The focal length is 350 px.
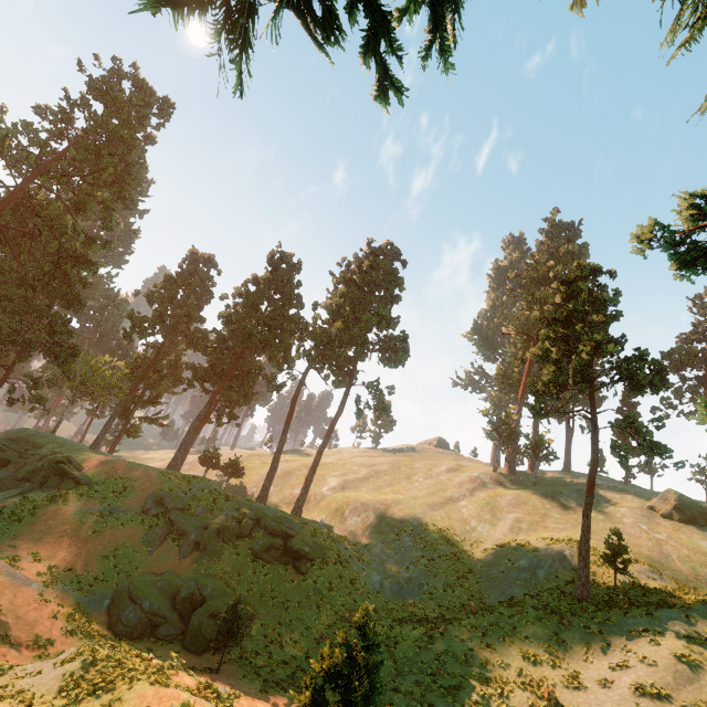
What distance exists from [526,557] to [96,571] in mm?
30955

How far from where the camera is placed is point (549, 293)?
182ft

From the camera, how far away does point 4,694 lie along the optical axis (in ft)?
33.6

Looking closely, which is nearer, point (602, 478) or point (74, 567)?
point (74, 567)

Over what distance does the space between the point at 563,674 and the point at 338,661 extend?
51.1 feet

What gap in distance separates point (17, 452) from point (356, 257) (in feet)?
153

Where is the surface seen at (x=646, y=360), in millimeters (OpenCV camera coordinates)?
(18149, 444, 21875)

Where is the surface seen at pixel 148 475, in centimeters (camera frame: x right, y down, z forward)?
(-1882, 1121, 3247)

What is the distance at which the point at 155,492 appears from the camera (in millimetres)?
30094

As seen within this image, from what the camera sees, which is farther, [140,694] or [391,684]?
[391,684]

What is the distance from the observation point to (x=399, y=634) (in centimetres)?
2158

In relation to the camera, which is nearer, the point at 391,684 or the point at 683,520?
the point at 391,684

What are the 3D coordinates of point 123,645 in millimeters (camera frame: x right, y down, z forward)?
(-9814, 12450, 15062)

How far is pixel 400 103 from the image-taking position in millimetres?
10383

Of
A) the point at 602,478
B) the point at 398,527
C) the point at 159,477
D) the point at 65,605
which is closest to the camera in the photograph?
the point at 65,605

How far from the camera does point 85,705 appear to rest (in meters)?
10.1

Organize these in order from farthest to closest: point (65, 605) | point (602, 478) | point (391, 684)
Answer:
1. point (602, 478)
2. point (65, 605)
3. point (391, 684)

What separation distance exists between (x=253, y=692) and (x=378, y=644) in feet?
48.6

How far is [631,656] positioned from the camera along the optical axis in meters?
15.7

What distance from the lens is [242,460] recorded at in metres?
57.4

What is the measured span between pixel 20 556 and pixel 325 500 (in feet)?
91.3

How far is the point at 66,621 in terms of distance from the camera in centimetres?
1853

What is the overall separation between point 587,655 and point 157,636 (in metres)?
22.8
